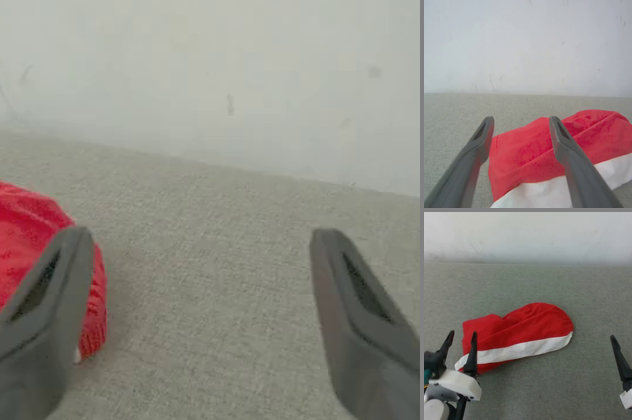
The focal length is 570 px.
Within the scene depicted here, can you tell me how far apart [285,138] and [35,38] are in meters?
0.271

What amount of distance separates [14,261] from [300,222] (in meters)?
0.175

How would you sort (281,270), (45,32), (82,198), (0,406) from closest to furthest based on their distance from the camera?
1. (0,406)
2. (281,270)
3. (82,198)
4. (45,32)

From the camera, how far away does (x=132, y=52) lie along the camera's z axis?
53.9 centimetres

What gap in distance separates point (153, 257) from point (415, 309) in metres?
0.135

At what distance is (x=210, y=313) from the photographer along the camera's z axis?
27.5 cm

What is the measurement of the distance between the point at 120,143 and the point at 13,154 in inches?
7.50

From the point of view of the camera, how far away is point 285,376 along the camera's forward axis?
0.245 metres

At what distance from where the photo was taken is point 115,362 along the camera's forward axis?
0.249m

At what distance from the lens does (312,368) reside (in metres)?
0.249

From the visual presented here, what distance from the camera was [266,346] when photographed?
25.9cm

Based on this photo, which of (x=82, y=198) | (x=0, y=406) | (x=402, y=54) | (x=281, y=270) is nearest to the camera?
(x=0, y=406)

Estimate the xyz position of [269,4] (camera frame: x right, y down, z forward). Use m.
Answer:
(0.048, -0.171, 0.466)

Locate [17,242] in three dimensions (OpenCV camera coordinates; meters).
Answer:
(-0.083, 0.014, 0.247)

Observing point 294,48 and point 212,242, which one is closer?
point 212,242

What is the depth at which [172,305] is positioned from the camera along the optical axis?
0.919 feet

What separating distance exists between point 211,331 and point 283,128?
0.990 ft

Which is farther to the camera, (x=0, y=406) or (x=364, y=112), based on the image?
(x=364, y=112)

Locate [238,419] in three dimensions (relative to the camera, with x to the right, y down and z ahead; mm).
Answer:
(11, 81, 227)

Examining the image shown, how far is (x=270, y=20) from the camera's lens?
47.4cm

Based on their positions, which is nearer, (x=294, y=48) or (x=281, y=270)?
(x=281, y=270)

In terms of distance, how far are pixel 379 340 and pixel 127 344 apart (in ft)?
0.628

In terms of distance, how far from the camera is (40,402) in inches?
3.30
